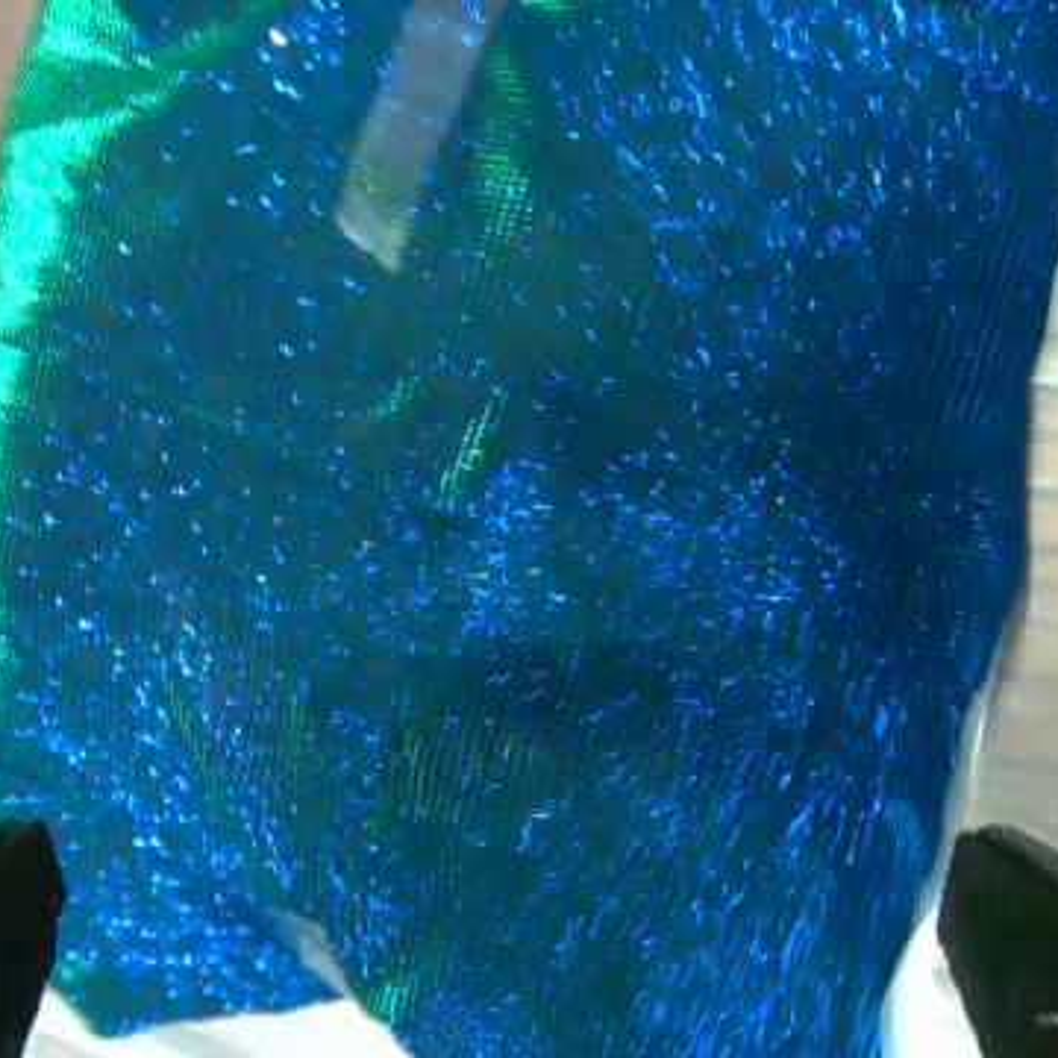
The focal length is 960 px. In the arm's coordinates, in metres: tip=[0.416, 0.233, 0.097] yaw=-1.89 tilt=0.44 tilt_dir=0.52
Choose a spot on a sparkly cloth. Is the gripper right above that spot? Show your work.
Sparkly cloth: at (486, 553)
Spot straight below the gripper: (664, 639)
Error right in the image ≈ -0.036 m
Error up in the image ≈ 0.014 m
Image right, in the arm's axes = (cos(yaw), sin(yaw)) = (cos(-1.89), sin(-1.89)) = (-0.314, -0.949)
Image up, in the arm's axes = (-sin(yaw), cos(yaw)) = (0.949, -0.314)
Move = error right · image right + error up · image up = -0.036 · (-0.314, -0.949) + 0.014 · (0.949, -0.314) = (0.025, 0.030) m
New position = tip + move = (0.416, 0.233) + (0.025, 0.030) = (0.441, 0.263) m
Length of the move = √(0.025² + 0.030²) = 0.039 m
Lined up (within 0.02 m)? 0.039 ≥ 0.02, so no
